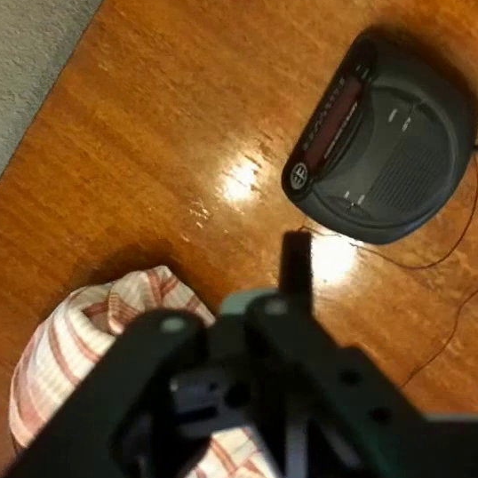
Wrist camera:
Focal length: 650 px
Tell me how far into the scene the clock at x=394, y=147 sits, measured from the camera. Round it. About 0.42 meters.
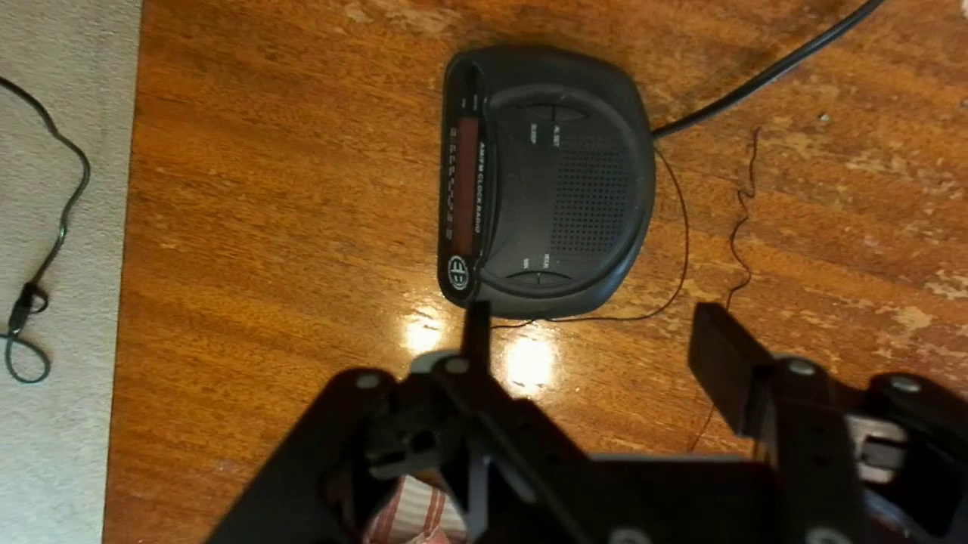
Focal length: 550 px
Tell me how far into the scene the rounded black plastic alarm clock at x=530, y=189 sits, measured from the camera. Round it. About 0.26 meters.
